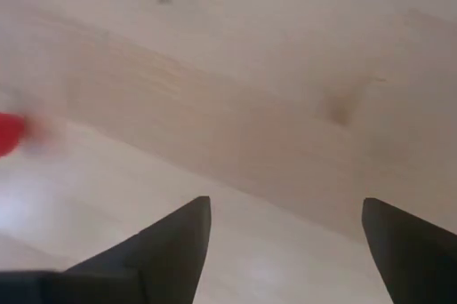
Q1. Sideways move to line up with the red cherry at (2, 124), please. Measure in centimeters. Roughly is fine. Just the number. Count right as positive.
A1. -15

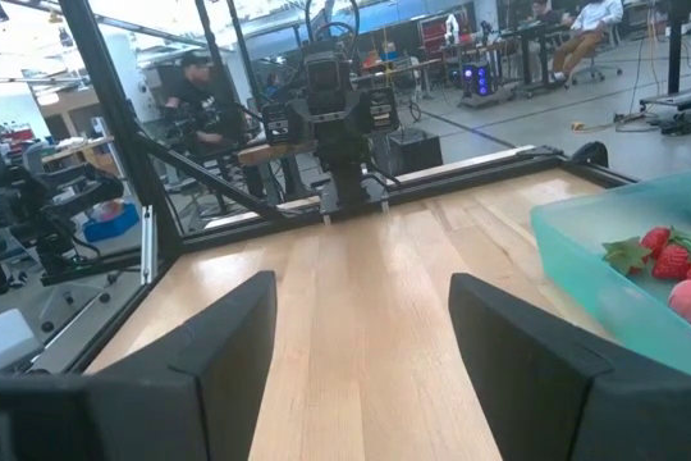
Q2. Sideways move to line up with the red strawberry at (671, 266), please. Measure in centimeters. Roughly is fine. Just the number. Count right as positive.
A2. 29

